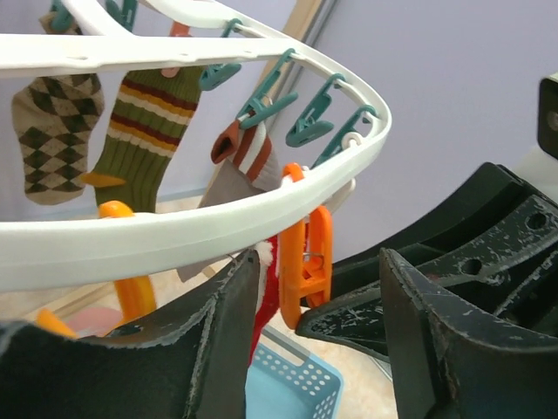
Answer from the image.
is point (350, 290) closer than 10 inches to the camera yes
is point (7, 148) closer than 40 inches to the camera yes
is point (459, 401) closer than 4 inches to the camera yes
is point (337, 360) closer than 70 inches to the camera yes
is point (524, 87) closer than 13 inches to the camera no
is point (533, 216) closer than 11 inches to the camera yes
